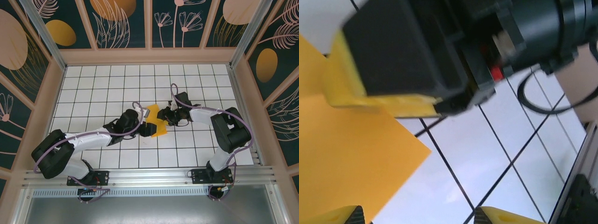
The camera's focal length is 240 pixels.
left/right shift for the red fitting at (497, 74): right by 39 mm
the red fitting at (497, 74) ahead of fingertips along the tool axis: 50 mm
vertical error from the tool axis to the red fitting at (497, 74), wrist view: up by 45 mm
